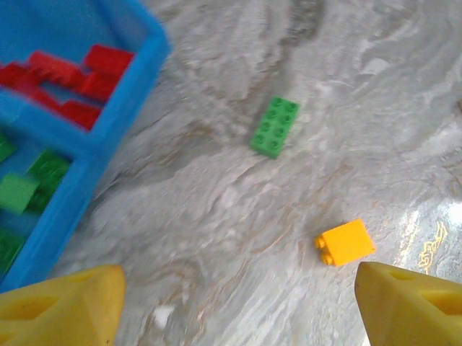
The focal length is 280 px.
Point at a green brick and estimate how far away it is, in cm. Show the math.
Position in the image: (18, 189)
Opposite edges: (9, 209), (22, 177)
Span in pixels = √((22 - 9)² + (209 - 177)²) = 35 px
True span ≈ 3.4 cm
Distance from the camera = focal length · true span / span in pixels = 280 · 3.4 / 35 = 27.2 cm
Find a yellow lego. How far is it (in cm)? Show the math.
Position in the image: (347, 243)
Opposite edges: (321, 253), (368, 234)
Span in pixels = √((368 - 321)² + (253 - 234)²) = 51 px
True span ≈ 4.5 cm
Distance from the camera = focal length · true span / span in pixels = 280 · 4.5 / 51 = 24.7 cm
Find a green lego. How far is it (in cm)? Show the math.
Position in the image: (270, 136)
Opposite edges: (262, 154), (286, 99)
Span in pixels = √((286 - 262)² + (154 - 99)²) = 60 px
True span ≈ 6.5 cm
Distance from the camera = focal length · true span / span in pixels = 280 · 6.5 / 60 = 30.3 cm
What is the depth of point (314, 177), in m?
0.304
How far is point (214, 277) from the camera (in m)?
0.282
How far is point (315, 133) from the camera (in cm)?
31.7
